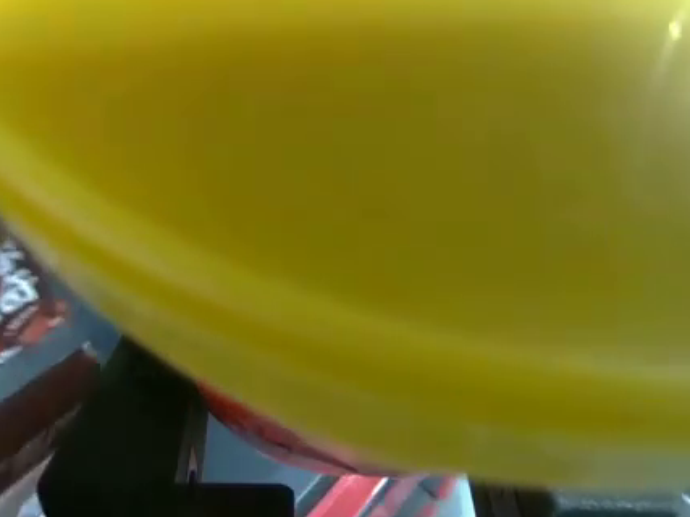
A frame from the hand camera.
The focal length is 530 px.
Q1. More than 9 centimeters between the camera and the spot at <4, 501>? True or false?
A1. true

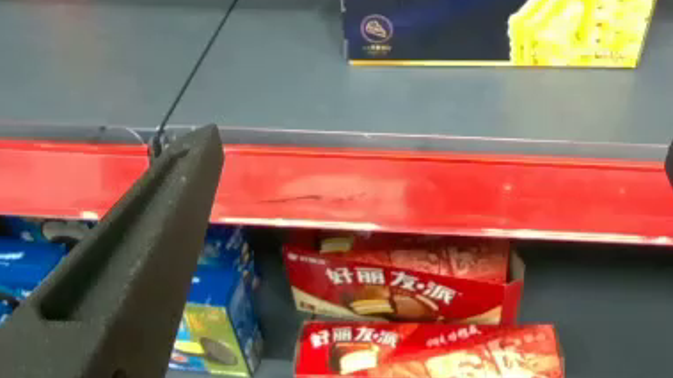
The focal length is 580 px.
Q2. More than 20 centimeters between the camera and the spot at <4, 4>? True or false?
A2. true

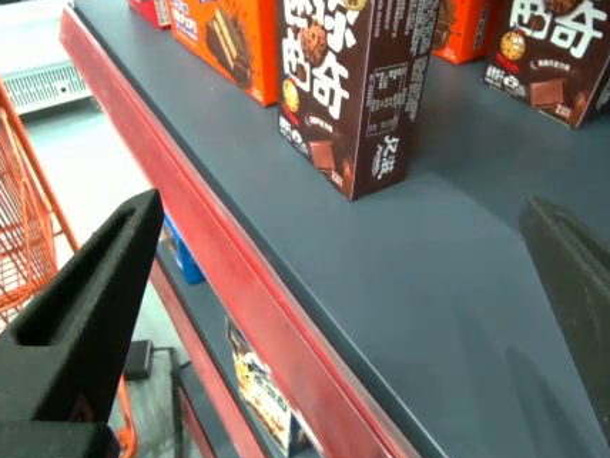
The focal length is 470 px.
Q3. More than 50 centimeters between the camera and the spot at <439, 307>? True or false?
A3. false

